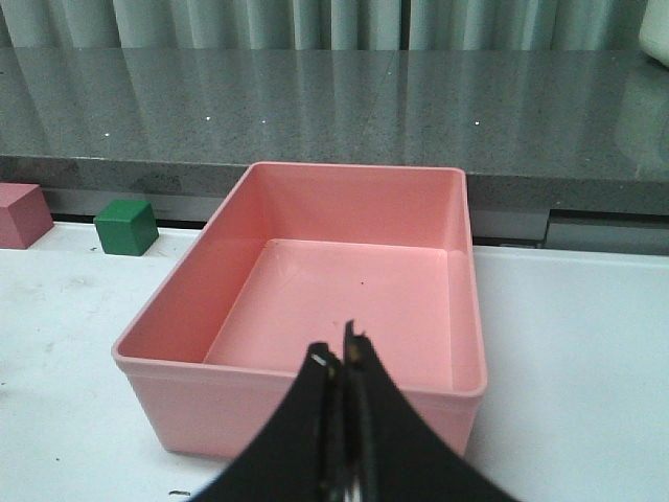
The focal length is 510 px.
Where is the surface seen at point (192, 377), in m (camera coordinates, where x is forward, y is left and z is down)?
(0.327, 0.087, 0.087)

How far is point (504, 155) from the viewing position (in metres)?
0.61

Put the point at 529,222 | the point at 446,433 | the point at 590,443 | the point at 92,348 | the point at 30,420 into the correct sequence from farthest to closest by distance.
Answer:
the point at 529,222
the point at 92,348
the point at 30,420
the point at 590,443
the point at 446,433

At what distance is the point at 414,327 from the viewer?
49.0 centimetres

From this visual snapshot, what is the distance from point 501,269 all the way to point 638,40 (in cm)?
67.5

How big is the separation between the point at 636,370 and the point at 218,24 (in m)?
1.09

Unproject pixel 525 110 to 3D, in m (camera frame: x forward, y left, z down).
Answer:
(0.744, -0.279, -0.185)

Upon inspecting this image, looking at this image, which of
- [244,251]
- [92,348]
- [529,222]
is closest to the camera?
[92,348]

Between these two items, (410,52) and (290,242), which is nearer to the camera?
(290,242)

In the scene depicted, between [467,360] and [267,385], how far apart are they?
0.14 m

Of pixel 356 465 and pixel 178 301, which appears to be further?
pixel 178 301

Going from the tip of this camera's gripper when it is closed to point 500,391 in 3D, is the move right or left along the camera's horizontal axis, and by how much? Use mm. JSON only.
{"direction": "right", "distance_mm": 136}

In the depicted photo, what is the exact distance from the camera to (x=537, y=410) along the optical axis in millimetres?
410

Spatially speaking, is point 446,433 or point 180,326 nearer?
point 446,433

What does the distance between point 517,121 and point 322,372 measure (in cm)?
68.7

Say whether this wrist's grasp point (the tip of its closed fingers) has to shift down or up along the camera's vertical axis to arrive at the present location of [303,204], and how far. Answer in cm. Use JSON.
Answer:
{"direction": "up", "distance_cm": 7.2}

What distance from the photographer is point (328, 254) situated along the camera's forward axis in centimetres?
59.9

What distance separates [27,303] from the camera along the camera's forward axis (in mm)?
552

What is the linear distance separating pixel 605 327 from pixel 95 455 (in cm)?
45.3

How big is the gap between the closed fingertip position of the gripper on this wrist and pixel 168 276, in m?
0.32

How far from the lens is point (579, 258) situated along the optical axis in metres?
0.58

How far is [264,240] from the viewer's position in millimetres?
615

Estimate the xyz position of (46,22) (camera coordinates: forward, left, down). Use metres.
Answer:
(1.261, 0.692, -0.525)

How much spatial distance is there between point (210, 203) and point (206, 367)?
357 millimetres

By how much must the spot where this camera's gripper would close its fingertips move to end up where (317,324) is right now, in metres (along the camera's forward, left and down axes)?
(0.380, 0.016, 0.051)

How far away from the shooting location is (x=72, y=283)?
22.76 inches

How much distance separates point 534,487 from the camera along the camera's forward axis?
0.36m
